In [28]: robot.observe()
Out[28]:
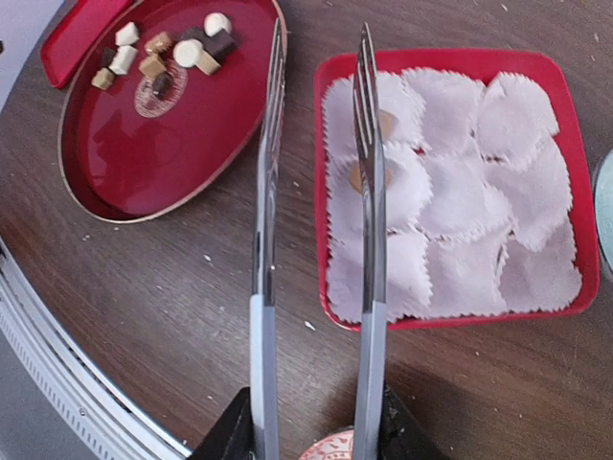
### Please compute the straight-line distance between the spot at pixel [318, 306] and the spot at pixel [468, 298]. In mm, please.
112 millimeters.

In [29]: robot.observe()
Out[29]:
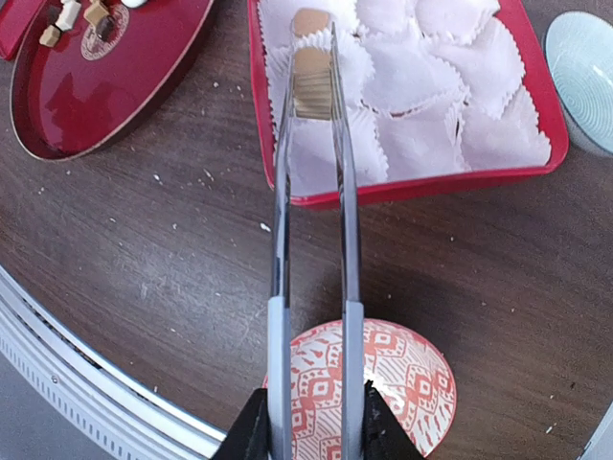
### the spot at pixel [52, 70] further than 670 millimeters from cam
No.

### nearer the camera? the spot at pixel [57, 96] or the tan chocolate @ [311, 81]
The tan chocolate @ [311, 81].

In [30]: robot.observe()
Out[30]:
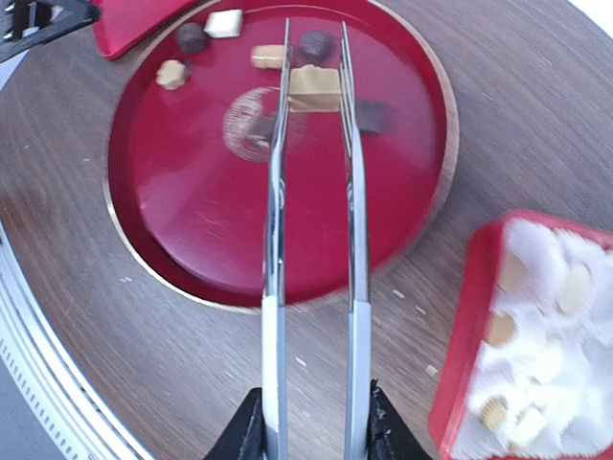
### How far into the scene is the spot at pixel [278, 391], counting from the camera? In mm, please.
74 millimeters.

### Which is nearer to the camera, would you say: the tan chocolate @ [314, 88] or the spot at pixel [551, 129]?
The tan chocolate @ [314, 88].

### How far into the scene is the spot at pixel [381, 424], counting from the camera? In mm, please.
70 millimeters.

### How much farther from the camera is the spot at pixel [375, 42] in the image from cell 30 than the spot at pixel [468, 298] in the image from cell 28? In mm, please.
67 millimeters.

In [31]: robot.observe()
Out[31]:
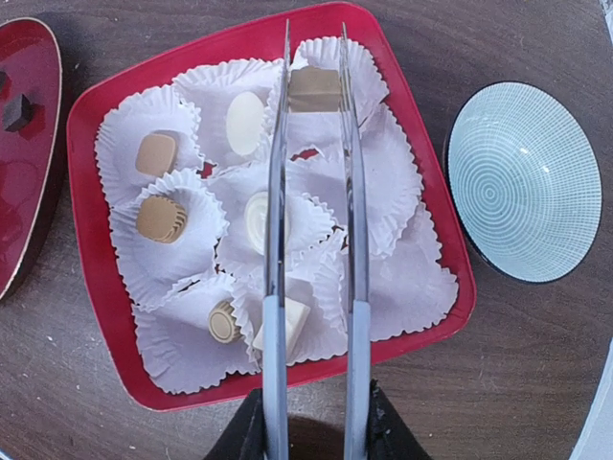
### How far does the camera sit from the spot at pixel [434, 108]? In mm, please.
205 millimeters.

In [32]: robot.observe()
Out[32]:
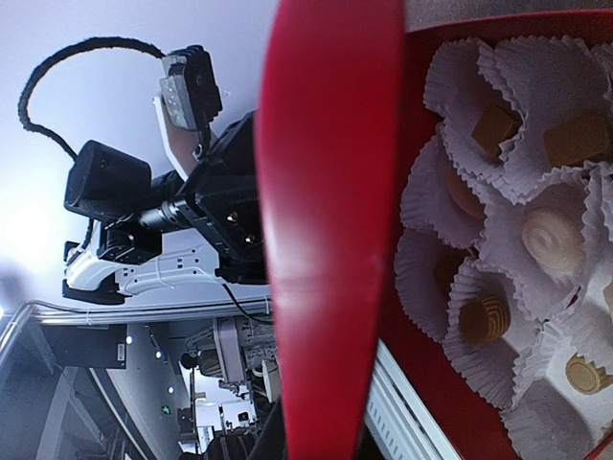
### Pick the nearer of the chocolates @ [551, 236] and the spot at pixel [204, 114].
The chocolates @ [551, 236].

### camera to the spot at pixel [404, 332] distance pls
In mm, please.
212 millimeters.

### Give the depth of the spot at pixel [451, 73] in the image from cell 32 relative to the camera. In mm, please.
167 millimeters.

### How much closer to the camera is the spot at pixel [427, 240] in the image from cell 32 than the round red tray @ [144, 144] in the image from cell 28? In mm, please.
84 millimeters.

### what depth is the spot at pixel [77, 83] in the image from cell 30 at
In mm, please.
305 millimeters.

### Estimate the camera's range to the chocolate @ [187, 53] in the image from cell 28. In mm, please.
278 millimeters.

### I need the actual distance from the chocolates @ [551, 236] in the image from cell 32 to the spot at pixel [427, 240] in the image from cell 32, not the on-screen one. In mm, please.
96 millimeters.

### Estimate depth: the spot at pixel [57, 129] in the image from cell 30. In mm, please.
299 millimeters.

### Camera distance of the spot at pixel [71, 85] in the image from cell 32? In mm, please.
490 millimeters.

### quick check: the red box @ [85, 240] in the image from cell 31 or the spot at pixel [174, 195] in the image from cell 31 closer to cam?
The red box @ [85, 240] in the image from cell 31.

